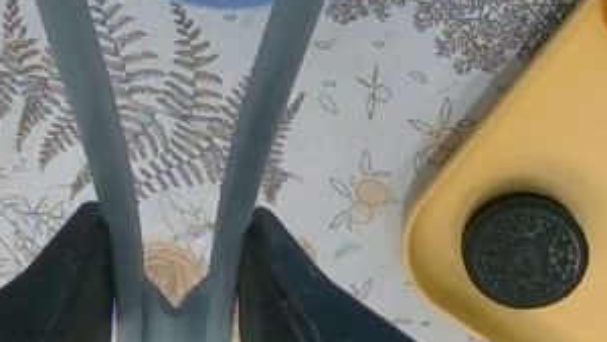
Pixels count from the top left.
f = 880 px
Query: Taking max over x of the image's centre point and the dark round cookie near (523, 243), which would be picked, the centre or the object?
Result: the object
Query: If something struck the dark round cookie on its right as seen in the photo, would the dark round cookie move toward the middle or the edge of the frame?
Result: the middle
